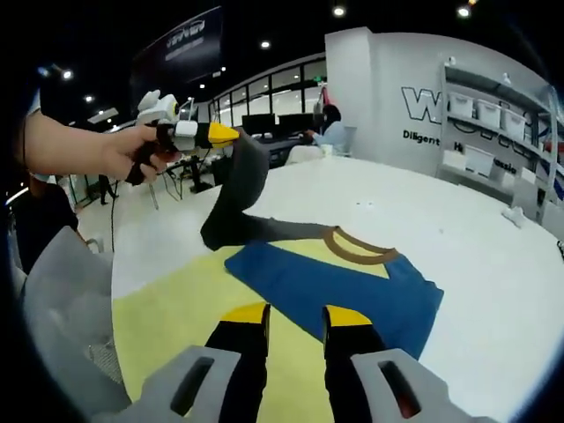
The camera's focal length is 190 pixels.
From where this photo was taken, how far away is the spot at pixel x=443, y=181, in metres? 0.676 m
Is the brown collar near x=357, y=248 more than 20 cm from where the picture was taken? Yes
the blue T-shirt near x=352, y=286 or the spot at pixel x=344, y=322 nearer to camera The spot at pixel x=344, y=322
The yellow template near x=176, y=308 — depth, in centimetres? 20.5 cm
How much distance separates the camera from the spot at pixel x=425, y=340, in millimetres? 137 mm
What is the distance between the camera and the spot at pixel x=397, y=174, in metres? 0.744 m
